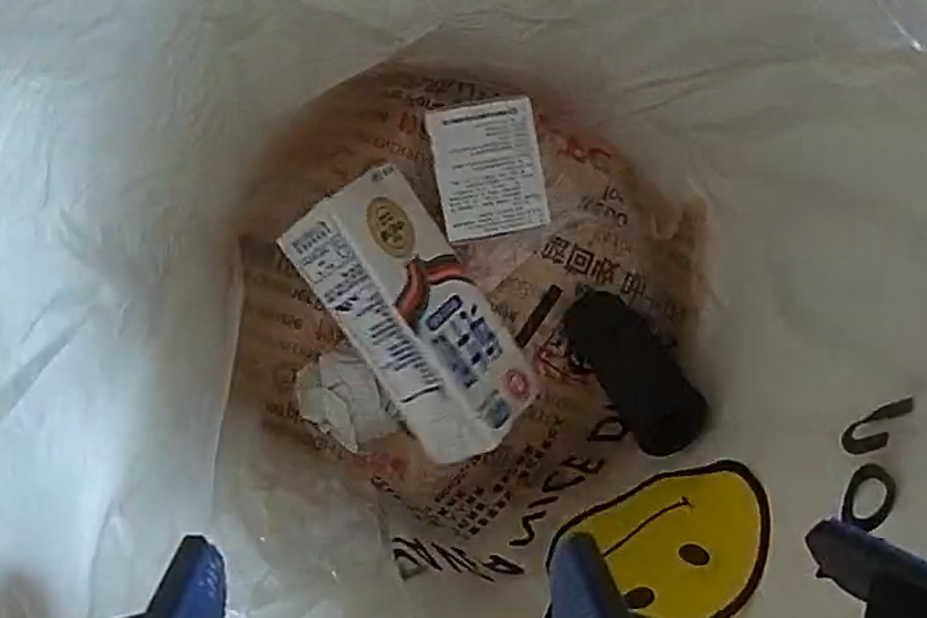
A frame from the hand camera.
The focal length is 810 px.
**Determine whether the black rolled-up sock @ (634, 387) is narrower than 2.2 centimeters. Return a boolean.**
false

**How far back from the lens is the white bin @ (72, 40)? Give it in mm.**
105 millimeters

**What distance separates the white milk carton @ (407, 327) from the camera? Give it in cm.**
32.7 centimeters

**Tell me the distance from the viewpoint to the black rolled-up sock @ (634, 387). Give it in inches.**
13.1 inches

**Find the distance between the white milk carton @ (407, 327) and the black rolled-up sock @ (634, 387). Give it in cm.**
10.0 centimeters

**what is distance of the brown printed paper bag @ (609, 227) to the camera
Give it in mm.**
367 millimeters

